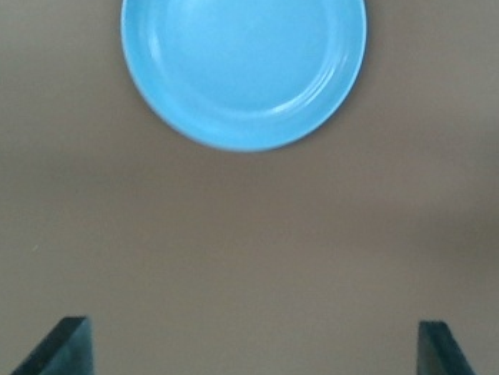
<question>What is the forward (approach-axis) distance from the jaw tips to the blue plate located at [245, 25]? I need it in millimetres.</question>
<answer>320</answer>
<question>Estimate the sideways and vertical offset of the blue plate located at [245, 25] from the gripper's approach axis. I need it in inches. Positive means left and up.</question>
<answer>+1.2, +4.5</answer>
